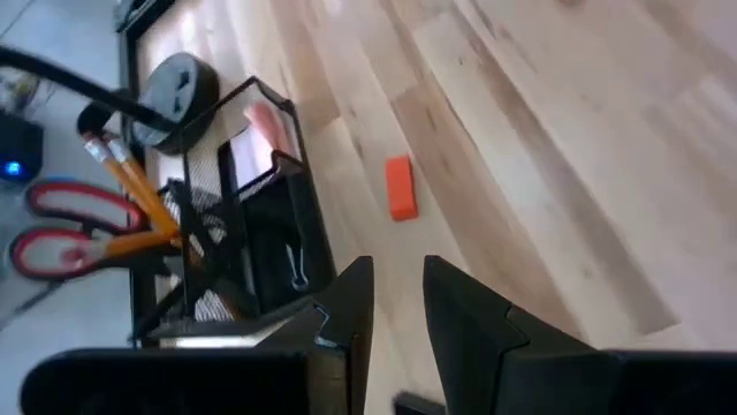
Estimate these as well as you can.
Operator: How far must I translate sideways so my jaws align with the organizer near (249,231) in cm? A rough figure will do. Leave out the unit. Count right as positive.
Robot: -11
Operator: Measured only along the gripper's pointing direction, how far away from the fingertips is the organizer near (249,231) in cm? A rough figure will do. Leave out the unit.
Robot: 19
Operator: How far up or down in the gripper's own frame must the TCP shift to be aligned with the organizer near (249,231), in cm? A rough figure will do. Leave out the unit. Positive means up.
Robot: -7
